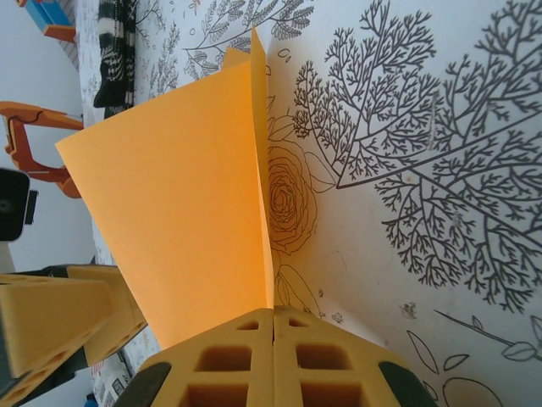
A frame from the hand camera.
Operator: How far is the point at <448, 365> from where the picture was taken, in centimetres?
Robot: 7.5 cm
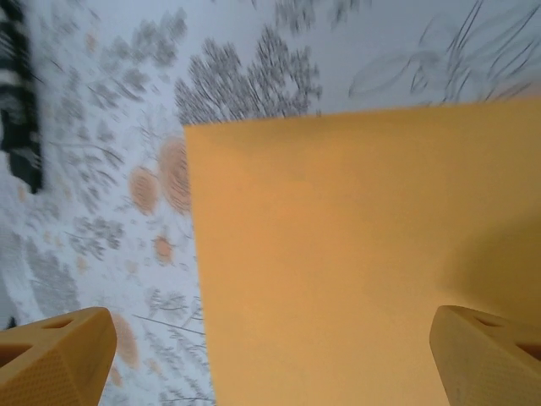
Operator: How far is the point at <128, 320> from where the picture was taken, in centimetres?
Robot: 25.6 cm
